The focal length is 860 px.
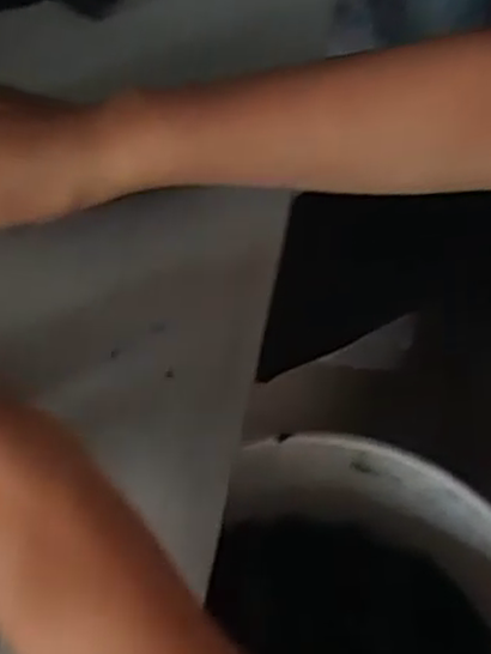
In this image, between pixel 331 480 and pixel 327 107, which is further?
pixel 331 480

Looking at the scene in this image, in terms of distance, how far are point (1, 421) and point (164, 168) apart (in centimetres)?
14.8

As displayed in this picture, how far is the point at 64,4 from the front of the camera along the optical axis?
0.50 meters

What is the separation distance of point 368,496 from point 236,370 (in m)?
0.30

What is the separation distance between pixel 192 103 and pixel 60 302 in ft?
0.36

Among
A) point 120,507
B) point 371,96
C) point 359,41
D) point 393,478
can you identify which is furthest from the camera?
point 359,41

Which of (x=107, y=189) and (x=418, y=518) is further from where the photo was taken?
(x=418, y=518)

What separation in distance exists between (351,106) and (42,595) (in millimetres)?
231

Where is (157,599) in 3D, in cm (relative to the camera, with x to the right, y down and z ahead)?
(-2.7, 8.0, 27.1)

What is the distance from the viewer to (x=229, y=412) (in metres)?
0.38

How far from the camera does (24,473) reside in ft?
0.90

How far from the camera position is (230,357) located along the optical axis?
0.39 m

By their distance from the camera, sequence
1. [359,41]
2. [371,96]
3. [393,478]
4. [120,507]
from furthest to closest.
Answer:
[359,41]
[393,478]
[371,96]
[120,507]

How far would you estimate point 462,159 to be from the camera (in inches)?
14.95

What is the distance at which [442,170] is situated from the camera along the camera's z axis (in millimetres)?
386

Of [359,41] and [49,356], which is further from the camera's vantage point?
[359,41]

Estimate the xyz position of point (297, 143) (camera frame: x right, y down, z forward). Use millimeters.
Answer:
(24, -83, 381)

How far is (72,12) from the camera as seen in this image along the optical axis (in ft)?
1.63

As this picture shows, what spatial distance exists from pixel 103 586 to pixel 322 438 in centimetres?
33.8

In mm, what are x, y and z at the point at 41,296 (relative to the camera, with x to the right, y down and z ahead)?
(-94, -14, 394)

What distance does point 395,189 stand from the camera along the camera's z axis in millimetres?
399

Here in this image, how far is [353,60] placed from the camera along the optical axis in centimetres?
37.4

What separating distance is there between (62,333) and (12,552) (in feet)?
0.45
